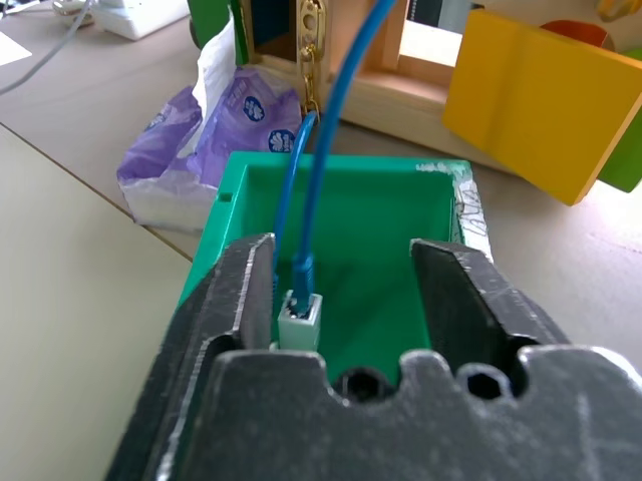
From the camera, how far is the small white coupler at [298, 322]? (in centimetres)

14.4 centimetres

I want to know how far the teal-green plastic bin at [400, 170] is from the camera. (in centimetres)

18.7 centimetres

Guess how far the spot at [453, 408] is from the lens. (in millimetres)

53 millimetres

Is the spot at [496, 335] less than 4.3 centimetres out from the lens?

no

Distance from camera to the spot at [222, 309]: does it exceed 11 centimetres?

no

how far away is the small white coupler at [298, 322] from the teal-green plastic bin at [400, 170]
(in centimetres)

8.9 centimetres

